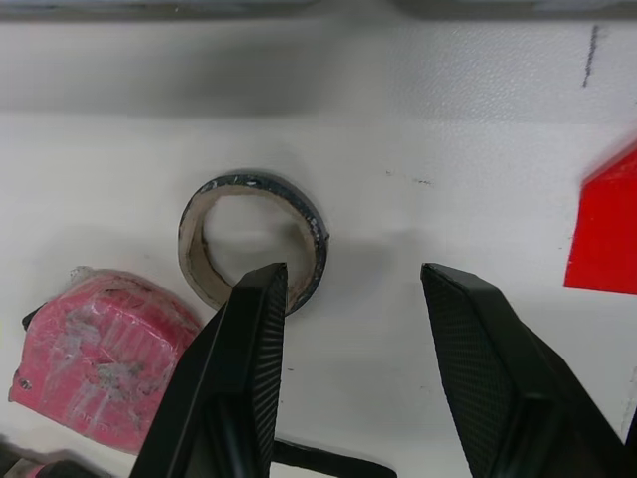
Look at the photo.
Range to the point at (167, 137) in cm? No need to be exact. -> 10
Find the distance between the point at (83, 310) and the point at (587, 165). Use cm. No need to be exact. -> 14
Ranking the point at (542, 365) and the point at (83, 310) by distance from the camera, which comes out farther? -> point at (83, 310)
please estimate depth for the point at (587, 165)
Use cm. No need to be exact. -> 9
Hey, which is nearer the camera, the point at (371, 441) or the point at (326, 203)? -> point at (326, 203)
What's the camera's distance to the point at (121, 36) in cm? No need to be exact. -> 9
